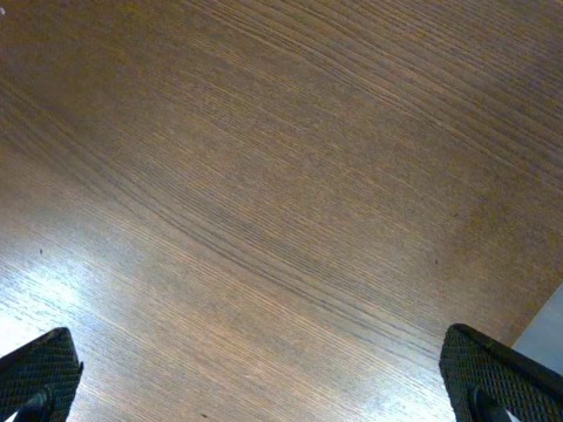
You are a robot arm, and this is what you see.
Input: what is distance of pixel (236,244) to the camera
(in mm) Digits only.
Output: 312
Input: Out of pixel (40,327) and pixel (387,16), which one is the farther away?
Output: pixel (40,327)
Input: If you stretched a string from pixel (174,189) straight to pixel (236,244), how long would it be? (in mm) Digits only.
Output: 68
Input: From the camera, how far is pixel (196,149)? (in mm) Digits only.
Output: 303
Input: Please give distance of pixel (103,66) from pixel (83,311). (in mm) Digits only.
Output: 215
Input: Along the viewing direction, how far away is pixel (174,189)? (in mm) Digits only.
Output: 310
